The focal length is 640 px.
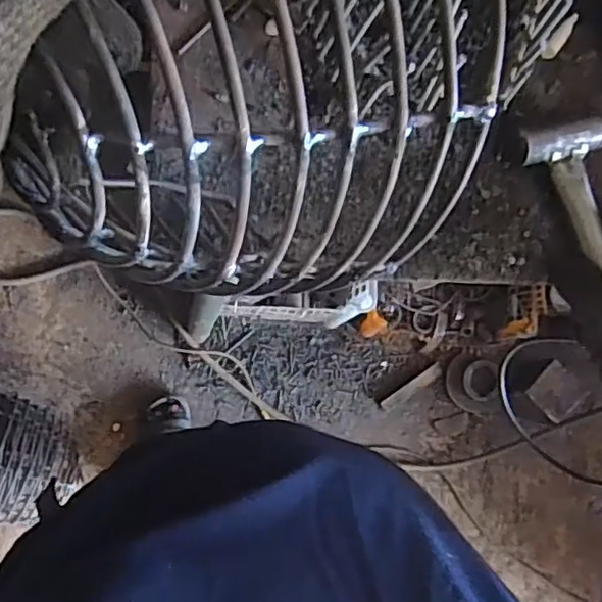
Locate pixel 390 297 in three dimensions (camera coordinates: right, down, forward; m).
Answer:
(0.179, -0.001, 1.339)

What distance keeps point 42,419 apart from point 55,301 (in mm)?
253

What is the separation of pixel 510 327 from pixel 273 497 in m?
1.167

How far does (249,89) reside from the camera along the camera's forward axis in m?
0.484

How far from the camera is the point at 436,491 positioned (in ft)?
4.496

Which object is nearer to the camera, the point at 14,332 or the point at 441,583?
the point at 441,583

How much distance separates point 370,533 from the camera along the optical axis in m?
0.298

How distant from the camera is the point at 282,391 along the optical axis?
4.400 feet

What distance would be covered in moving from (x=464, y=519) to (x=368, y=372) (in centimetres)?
37.5

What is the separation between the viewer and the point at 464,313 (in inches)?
54.47

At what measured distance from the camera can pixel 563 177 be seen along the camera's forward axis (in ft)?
1.643

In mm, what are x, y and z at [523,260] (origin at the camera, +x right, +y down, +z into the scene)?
(166, -28, 498)

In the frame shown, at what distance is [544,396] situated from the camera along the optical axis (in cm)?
133.2

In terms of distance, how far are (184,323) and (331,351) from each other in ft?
1.053

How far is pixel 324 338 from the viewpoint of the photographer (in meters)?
1.361

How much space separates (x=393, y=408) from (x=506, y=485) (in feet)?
0.971

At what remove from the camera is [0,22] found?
20.6 centimetres

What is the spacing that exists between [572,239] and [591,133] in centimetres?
7.8

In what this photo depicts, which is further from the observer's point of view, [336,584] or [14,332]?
[14,332]

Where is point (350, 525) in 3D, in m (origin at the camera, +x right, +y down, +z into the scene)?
(0.022, 0.107, 0.298)
